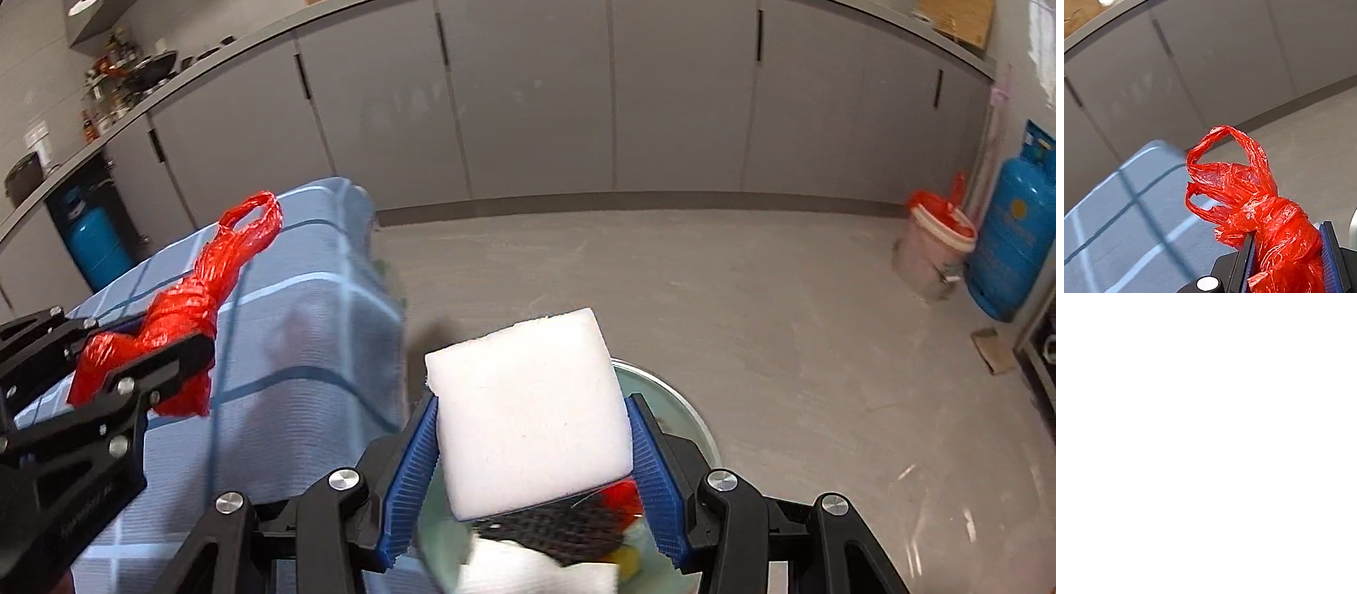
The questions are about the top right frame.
Input: I'm trying to figure out if point (x=1246, y=101) or point (x=1142, y=224) is closer to the camera. Which?
Output: point (x=1142, y=224)
Input: The worktop at (x=1083, y=227): more than 600 millimeters from the lens or not? (yes/no)
Output: no
Input: If I'm looking through this camera, how far away is the crumpled red plastic bag at (x=1276, y=240), in millimetres? Digits only.
Output: 104
Input: What distance separates point (x=1322, y=120) from the camera, in millimetres? Digits only.
Output: 1110
Input: Am I right that point (x=1140, y=8) is closer to the camera than point (x=1288, y=52), or not? (yes/no)
Output: yes
Input: Of point (x=1338, y=124) and point (x=1276, y=254), which has the smaller depth?
Output: point (x=1276, y=254)
